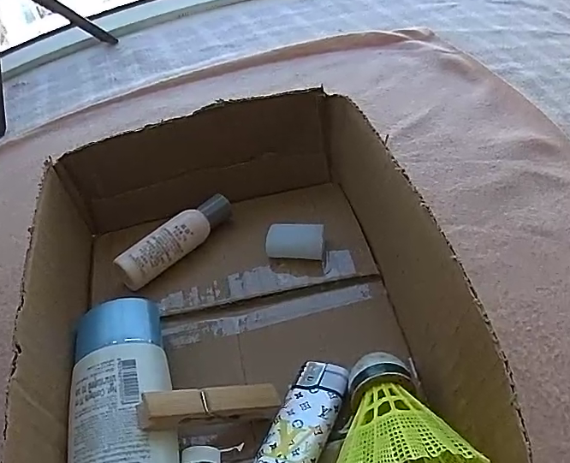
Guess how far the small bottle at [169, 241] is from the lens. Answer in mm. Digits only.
272
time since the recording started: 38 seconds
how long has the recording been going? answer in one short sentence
it's been going for 38 seconds.
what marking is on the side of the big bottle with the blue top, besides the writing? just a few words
a barcode
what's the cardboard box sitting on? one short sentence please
it's sitting on a pale pink cloth.
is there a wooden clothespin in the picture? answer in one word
yes
